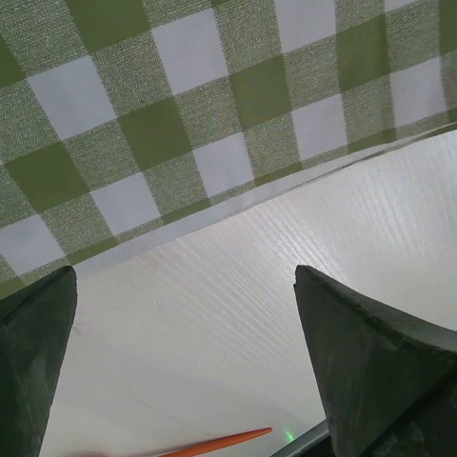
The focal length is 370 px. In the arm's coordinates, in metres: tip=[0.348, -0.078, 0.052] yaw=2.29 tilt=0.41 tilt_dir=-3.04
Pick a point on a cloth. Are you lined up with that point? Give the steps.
Cloth: at (57, 132)
Going straight down, the gripper lands at: (166, 228)
Error right in the picture ≈ -0.042 m
Error up in the picture ≈ 0.051 m
Picture right, in the arm's axes = (cos(yaw), sin(yaw)) = (cos(2.29), sin(2.29)) = (-0.659, 0.752)
Picture up, in the arm's axes = (-sin(yaw), cos(yaw)) = (-0.752, -0.659)
Move = error right × picture right + error up × picture up = -0.042 × (-0.659, 0.752) + 0.051 × (-0.752, -0.659) = (-0.011, -0.065) m
Target = tip + move = (0.348, -0.078) + (-0.011, -0.065) = (0.337, -0.143) m
Length of the move = √((-0.011)² + (-0.065)²) = 0.066 m
Lined up (within 0.02 m)? 0.066 ≥ 0.02, so no
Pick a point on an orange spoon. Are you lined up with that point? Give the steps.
Orange spoon: at (220, 443)
Going straight down, the gripper lands at: (166, 228)
Error right in the picture ≈ 0.036 m
Error up in the picture ≈ -0.215 m
Picture right, in the arm's axes = (cos(yaw), sin(yaw)) = (cos(2.29), sin(2.29)) = (-0.659, 0.752)
Picture up, in the arm's axes = (-sin(yaw), cos(yaw)) = (-0.752, -0.659)
Move = error right × picture right + error up × picture up = 0.036 × (-0.659, 0.752) + (-0.215) × (-0.752, -0.659) = (0.138, 0.169) m
Target = tip + move = (0.348, -0.078) + (0.138, 0.169) = (0.486, 0.091) m
Length of the move = √(0.138² + 0.169²) = 0.218 m
Lined up (within 0.02 m)? 0.218 ≥ 0.02, so no
